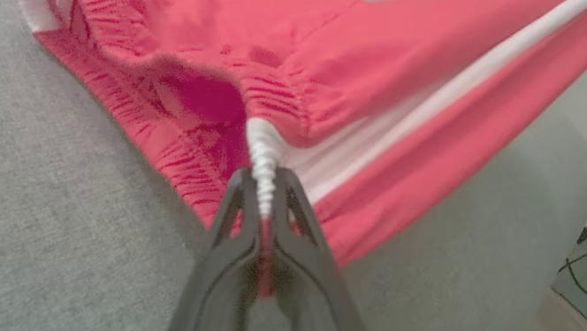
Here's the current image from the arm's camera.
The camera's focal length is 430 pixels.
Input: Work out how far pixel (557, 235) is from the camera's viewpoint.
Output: Looks like 299 mm.
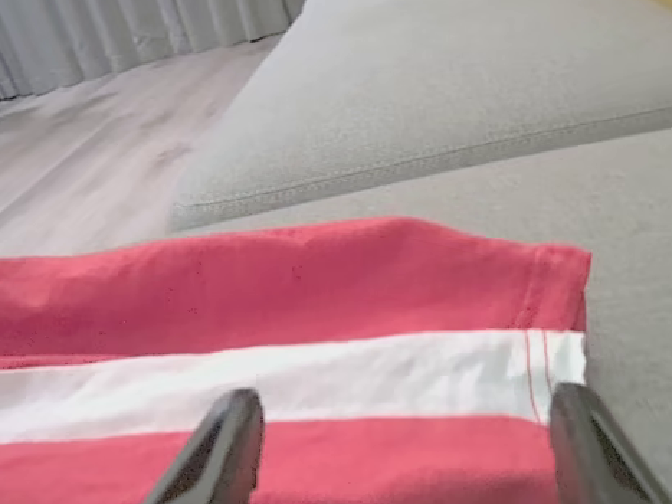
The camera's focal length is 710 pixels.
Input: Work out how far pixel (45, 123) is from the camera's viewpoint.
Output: Looks like 3121 mm.
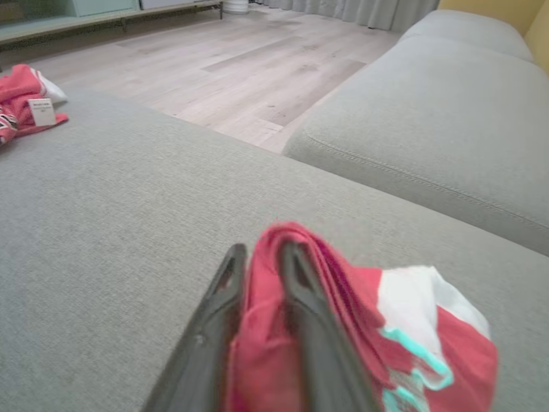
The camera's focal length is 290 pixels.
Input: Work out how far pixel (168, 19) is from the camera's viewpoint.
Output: Looks like 2585 mm.
